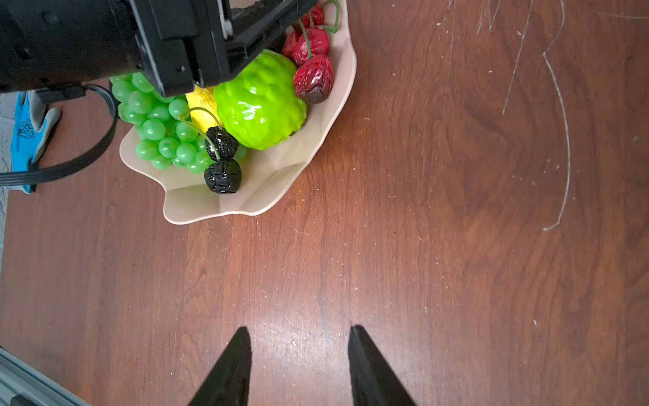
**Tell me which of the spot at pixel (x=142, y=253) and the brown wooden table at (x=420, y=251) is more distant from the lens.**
The spot at pixel (x=142, y=253)

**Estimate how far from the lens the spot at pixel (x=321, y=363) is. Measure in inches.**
8.9 inches

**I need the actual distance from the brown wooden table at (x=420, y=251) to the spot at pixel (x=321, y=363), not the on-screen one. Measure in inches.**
5.1 inches

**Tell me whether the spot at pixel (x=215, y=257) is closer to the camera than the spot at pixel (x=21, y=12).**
No

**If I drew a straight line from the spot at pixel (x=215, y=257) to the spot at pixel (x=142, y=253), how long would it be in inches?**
5.0 inches

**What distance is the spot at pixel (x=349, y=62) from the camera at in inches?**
6.4 inches

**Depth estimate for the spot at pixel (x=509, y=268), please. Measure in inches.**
7.4 inches

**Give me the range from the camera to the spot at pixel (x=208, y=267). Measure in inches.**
10.8 inches

